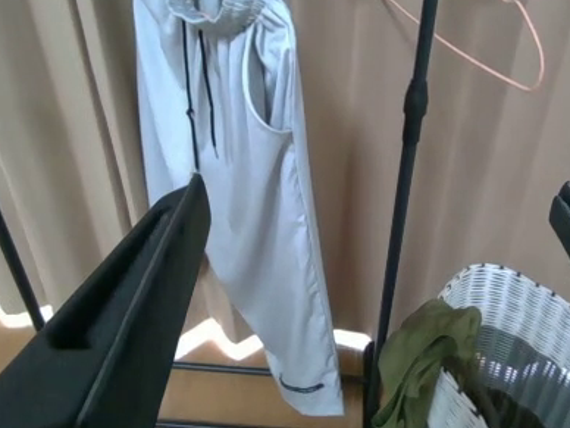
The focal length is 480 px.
Operator: Taking depth into account, what's the distance between point 517,184 and point 116,0? Measure in cm.
Robot: 78.1 cm
Operator: Taking depth into account, what's the distance between point 328,34 and point 400,21? Measure in cm.
Robot: 11.7 cm
Operator: Taking depth into account, what's the distance between point 116,84 and point 81,46? Measure in cm.
Robot: 7.2 cm
Operator: How much farther from the camera is point 475,249 than point 400,21? Measure in cm.
Robot: 25.2 cm
Operator: quick q: point 517,184 farther from cam than point 81,46?
Robot: yes
Operator: What's the z-distance of point 116,0 from the camera? Measure in cm.
Robot: 75.3 cm
Operator: What distance separates point 328,34 from the camera? Measure in cm.
Robot: 77.0 cm
